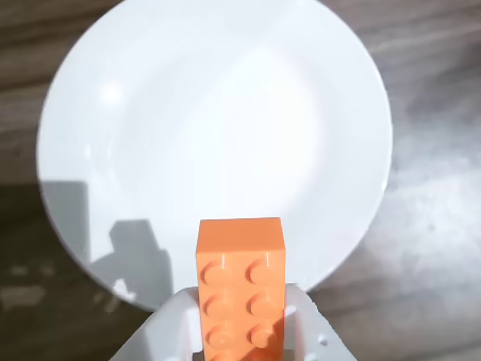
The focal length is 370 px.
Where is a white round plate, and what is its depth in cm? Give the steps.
Location: (215, 126)
Edges: (36, 159), (389, 114)
Size in the image = sqrt((389 - 36)^2 + (159 - 114)^2) = 356 px
Real size ≈ 17.7 cm
Depth = focal length * real size / size in the image = 370 * 17.7 / 356 = 18.4 cm
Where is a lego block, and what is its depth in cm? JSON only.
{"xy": [239, 292], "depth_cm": 8.5}
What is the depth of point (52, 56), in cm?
21.6
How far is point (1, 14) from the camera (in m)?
0.225
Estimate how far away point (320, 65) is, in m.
0.196
